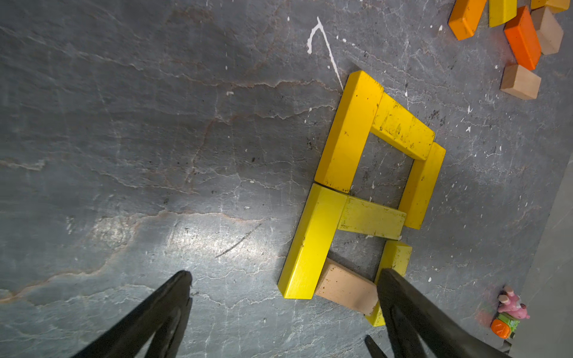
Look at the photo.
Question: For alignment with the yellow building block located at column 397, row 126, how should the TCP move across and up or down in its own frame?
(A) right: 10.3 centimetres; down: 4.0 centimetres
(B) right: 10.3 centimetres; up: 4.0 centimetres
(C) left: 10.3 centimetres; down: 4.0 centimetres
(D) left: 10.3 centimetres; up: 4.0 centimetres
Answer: (B)

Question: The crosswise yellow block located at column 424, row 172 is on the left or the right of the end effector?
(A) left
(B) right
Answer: (B)

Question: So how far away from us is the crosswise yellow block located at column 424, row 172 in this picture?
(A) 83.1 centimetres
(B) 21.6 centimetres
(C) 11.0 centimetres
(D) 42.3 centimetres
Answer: (B)

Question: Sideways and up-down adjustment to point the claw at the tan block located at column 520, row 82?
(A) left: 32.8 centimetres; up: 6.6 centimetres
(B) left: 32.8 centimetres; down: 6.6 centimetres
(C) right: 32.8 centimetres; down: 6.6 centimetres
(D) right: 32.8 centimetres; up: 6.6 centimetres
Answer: (D)

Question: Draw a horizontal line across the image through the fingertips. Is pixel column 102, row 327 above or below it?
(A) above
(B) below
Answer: (B)

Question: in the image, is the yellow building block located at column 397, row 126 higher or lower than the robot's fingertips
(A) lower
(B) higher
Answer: (B)

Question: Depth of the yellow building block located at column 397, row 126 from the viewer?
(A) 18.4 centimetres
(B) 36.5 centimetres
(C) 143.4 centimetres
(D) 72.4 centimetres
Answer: (A)

